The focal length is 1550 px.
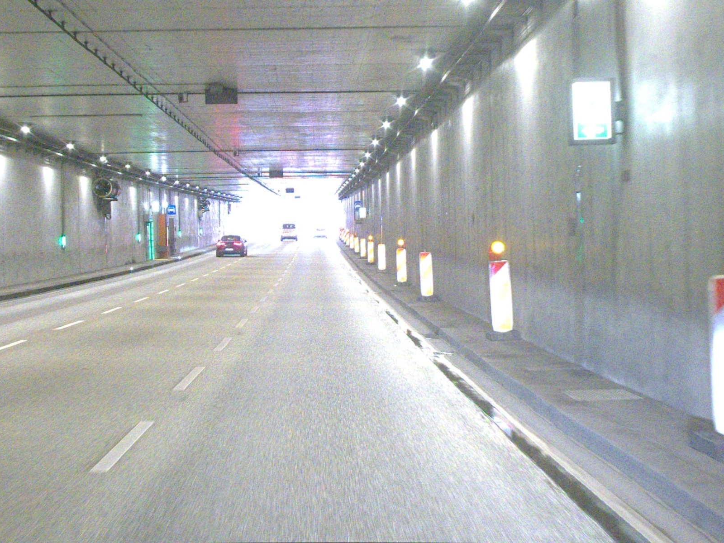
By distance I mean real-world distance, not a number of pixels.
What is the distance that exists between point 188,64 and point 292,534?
23.7 meters

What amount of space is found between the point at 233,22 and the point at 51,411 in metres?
11.9

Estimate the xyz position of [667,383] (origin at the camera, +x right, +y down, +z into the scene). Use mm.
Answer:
(2717, 987, 13846)

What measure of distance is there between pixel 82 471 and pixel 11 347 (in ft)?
42.0

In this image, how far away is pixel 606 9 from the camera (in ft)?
54.2

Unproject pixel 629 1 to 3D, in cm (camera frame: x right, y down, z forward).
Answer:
(264, -266, 1539)

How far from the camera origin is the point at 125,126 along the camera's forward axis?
159ft

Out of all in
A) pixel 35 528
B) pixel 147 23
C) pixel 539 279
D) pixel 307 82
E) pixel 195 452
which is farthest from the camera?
pixel 307 82

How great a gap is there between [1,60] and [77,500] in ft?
71.6

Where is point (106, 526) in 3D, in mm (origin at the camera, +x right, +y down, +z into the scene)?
(-1420, 1405, 8578)

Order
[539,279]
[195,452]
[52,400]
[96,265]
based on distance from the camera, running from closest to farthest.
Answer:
[195,452], [52,400], [539,279], [96,265]

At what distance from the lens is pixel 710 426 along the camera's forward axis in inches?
478

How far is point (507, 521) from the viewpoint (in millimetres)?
8813

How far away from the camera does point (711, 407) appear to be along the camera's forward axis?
12.2 meters

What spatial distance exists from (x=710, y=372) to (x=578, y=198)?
6633 millimetres

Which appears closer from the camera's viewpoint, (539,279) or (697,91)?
(697,91)

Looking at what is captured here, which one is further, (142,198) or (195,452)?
(142,198)

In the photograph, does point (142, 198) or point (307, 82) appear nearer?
point (307, 82)

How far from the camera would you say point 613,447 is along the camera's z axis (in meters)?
11.4

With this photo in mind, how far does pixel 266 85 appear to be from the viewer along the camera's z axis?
35688mm

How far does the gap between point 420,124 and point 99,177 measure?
21887 millimetres

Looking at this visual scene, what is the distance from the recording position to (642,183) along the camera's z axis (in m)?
14.9

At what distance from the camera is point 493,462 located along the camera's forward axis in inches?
446
